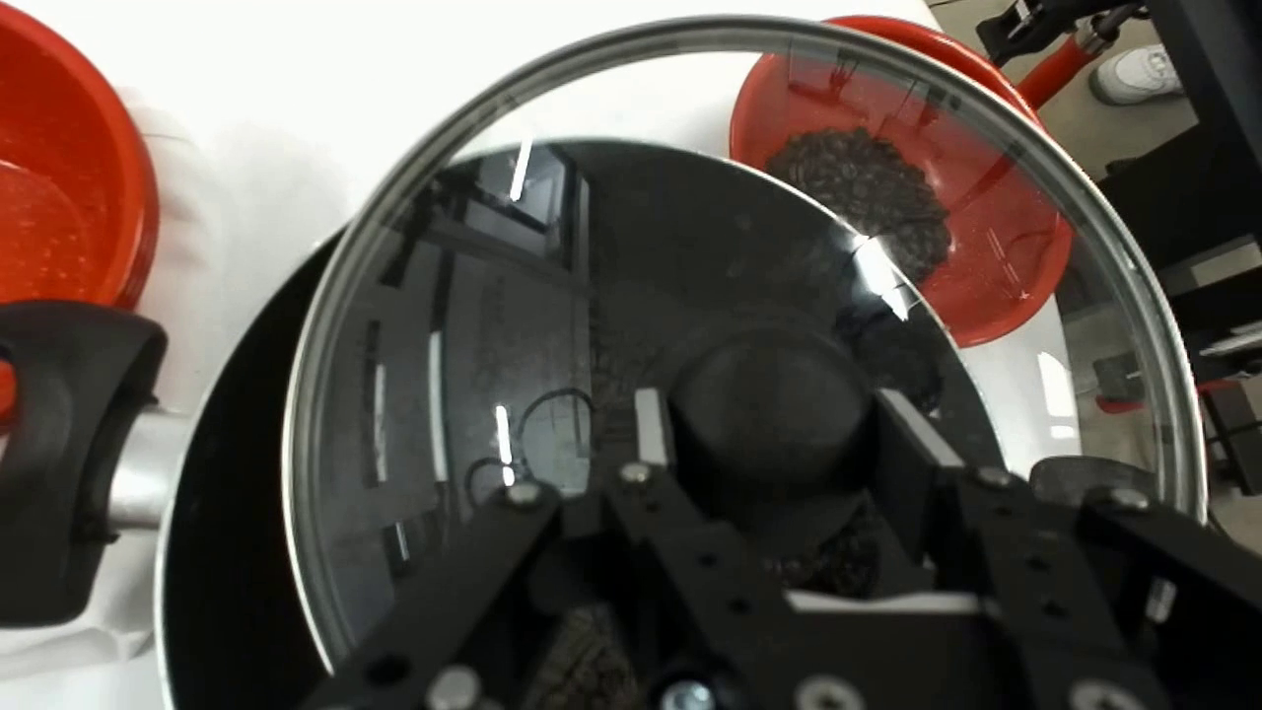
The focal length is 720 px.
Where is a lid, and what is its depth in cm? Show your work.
Position in the image: (572, 254)
Edges: (295, 367), (1141, 261)
Span in the image = sqrt((1141 - 295)^2 + (367 - 261)^2) = 853 px
True span: about 24.9 cm
Distance = focal length * true span / span in the image = 720 * 24.9 / 853 = 21.0 cm
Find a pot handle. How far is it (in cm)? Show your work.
Position in the image: (81, 348)
Edges: (83, 303), (83, 608)
Span in the image = 608 - 303 = 305 px
True span: about 8.4 cm
Distance = focal length * true span / span in the image = 720 * 8.4 / 305 = 19.8 cm
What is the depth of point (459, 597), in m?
0.09
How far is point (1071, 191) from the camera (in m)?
0.22
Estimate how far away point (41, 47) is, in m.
0.24
